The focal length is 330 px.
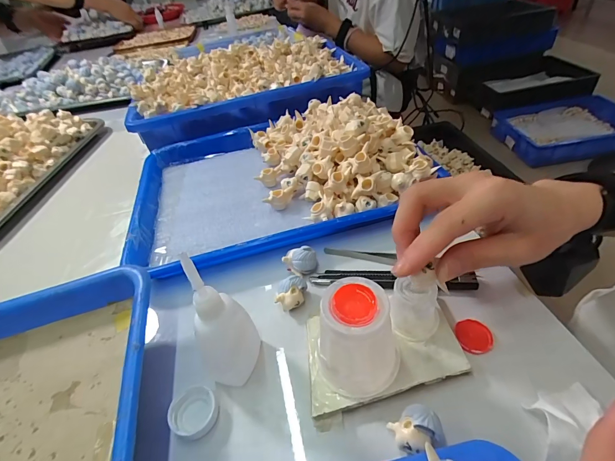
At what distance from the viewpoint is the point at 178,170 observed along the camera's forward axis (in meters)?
0.450

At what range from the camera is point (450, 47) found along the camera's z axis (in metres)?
2.003

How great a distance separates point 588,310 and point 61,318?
0.449 m

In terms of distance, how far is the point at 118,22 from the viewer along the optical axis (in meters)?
1.080

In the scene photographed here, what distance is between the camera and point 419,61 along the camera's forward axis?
2.272 m

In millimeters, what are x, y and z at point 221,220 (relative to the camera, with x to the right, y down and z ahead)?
(-95, -11, 364)

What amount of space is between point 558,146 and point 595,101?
0.508 metres

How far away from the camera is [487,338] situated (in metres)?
0.235

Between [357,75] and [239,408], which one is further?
[357,75]

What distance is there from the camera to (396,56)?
34.51 inches

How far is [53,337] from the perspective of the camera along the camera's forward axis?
253 millimetres

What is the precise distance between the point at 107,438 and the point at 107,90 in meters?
0.705

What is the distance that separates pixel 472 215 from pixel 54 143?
0.610 metres

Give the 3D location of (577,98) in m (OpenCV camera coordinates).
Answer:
(1.430, -0.697, 1.750)

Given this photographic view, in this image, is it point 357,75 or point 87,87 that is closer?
point 357,75

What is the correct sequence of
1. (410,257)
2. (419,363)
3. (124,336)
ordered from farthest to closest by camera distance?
(124,336), (419,363), (410,257)

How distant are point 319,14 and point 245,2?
389mm

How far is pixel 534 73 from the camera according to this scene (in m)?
1.944

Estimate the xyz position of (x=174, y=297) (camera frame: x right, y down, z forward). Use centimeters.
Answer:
(-12.1, 6.1, 30.0)

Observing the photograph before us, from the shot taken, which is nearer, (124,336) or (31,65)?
(124,336)

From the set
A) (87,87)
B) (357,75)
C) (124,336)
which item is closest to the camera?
(124,336)

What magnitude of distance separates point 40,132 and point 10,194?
0.141 meters

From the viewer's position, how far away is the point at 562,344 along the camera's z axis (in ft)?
0.748
